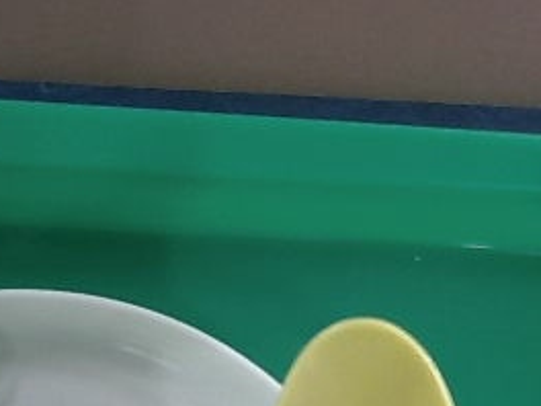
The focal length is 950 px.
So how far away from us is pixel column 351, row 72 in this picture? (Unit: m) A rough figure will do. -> Approx. 0.26 m
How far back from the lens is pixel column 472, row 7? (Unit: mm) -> Approx. 263 mm
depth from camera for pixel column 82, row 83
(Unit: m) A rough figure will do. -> Approx. 0.25 m
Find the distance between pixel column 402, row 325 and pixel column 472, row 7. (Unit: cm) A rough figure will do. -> Approx. 9 cm
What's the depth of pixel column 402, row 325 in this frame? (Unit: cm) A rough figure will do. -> Approx. 25 cm
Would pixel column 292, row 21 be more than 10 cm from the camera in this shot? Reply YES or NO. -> YES
